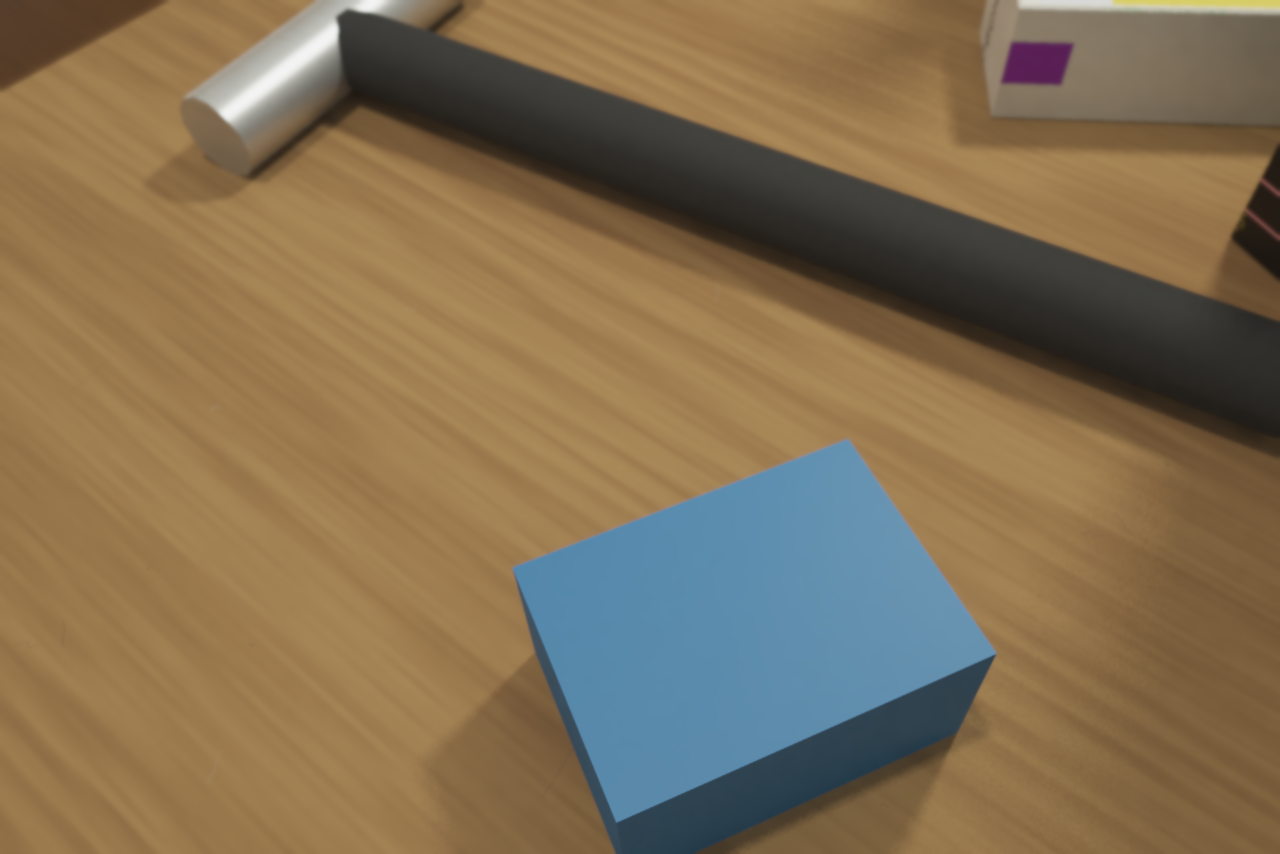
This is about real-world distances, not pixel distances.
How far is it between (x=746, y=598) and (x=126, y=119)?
10.82 inches

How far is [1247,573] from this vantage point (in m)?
0.233

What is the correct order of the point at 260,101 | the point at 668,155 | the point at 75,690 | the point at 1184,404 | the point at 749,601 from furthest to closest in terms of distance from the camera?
1. the point at 260,101
2. the point at 668,155
3. the point at 1184,404
4. the point at 75,690
5. the point at 749,601

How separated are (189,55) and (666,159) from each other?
0.188 meters

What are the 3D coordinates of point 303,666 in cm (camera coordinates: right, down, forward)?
(-7.1, 5.1, 22.9)

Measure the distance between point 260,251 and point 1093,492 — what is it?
23.0cm

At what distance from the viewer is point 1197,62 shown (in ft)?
1.014

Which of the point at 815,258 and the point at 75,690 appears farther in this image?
the point at 815,258

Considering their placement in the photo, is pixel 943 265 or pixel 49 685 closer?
pixel 49 685

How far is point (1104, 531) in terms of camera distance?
0.791 ft

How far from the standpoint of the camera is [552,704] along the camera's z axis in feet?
0.727

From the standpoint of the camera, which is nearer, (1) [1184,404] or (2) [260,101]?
(1) [1184,404]

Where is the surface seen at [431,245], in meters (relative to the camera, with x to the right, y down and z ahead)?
(-0.059, -0.052, 0.307)

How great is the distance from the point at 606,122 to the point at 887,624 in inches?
6.69

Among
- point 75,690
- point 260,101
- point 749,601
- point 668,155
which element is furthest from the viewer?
point 260,101

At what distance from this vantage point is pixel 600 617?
0.194m

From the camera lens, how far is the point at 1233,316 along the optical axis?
0.244 meters

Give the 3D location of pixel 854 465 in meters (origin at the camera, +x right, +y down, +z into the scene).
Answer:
(0.042, 0.008, 0.212)

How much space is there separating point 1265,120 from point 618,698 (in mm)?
271

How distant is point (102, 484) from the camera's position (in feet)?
0.856

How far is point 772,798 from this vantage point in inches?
7.74

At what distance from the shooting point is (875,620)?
0.627ft

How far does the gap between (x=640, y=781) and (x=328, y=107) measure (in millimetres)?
250
